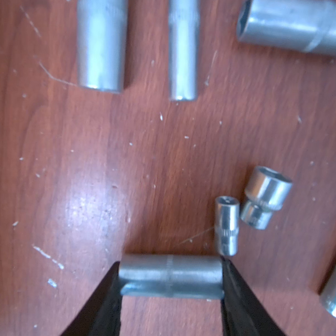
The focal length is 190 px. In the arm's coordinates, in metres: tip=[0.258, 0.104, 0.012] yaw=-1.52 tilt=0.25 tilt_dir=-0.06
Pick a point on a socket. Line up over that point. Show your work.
Socket: pixel (169, 276)
Where the gripper would land: (177, 273)
Offset right in the image ≈ -0.004 m
Offset up in the image ≈ 0.008 m
Image right, in the arm's axes = (cos(yaw), sin(yaw)) = (cos(-1.52), sin(-1.52)) = (0.051, -0.999)
Image up, in the arm's axes = (-sin(yaw), cos(yaw)) = (0.999, 0.051)
Move = offset right * image right + offset up * image up = -0.004 * (0.051, -0.999) + 0.008 * (0.999, 0.051) = (0.008, 0.004) m
Target = tip + move = (0.258, 0.104) + (0.008, 0.004) = (0.266, 0.108) m
Length of the move = sqrt(0.008^2 + 0.004^2) = 0.009 m
Lined up before the move (within 0.02 m)? 0.009 < 0.02, so yes
